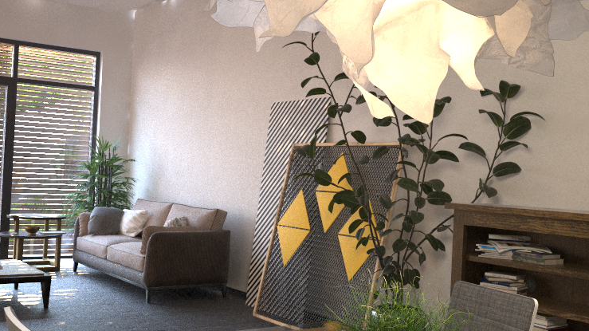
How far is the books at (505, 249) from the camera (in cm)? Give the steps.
Opposite edges: (475, 246), (527, 247)
Actual size ≈ 32.7 cm
Size in the image = √((527 − 475)² + (247 − 246)²) = 52 px
Focal length ≈ 710 px
Distance from the camera = focal length × actual size / size in the image = 710 × 32.7 / 52 = 446.5 cm
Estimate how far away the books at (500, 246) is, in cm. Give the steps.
Opposite edges: (476, 245), (530, 247)
Actual size ≈ 34.9 cm
Size in the image = √((530 − 476)² + (247 − 245)²) = 54 px
Distance from the camera = focal length × actual size / size in the image = 710 × 34.9 / 54 = 458.9 cm
